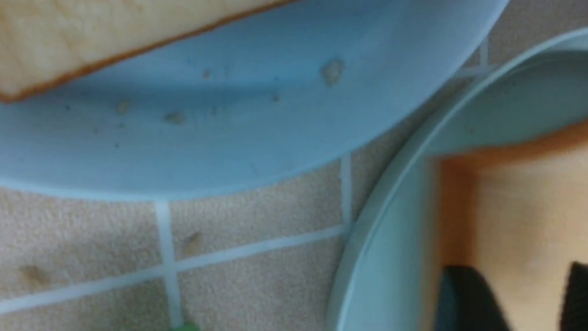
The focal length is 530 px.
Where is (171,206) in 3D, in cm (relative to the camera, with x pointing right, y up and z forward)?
(-2.8, -0.9, 12.3)

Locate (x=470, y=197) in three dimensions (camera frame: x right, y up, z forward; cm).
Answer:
(4.6, -0.8, 13.6)

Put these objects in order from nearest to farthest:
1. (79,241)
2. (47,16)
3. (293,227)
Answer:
(47,16) → (79,241) → (293,227)

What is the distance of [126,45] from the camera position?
9.4 cm

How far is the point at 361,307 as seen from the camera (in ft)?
0.48

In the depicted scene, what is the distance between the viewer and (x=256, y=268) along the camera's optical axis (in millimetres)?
135

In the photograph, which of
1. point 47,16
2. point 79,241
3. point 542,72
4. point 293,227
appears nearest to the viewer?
point 47,16

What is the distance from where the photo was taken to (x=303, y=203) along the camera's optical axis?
13.7 centimetres

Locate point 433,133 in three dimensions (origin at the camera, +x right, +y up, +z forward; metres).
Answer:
(0.035, 0.008, 0.131)

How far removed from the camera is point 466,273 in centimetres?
10.6

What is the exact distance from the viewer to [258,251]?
134mm

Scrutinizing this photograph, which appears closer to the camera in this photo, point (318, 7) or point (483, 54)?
point (318, 7)

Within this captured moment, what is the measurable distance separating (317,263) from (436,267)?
33 millimetres

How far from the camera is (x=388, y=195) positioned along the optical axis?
0.13 meters

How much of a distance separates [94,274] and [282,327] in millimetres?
51

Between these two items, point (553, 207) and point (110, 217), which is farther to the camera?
point (553, 207)

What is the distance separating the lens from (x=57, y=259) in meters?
0.12

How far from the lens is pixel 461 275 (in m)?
0.11

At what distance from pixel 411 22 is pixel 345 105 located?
0.095ft

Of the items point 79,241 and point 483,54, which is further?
point 483,54

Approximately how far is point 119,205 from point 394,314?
8.4cm

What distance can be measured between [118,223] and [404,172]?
0.07 m

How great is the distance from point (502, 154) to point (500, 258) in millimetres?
29
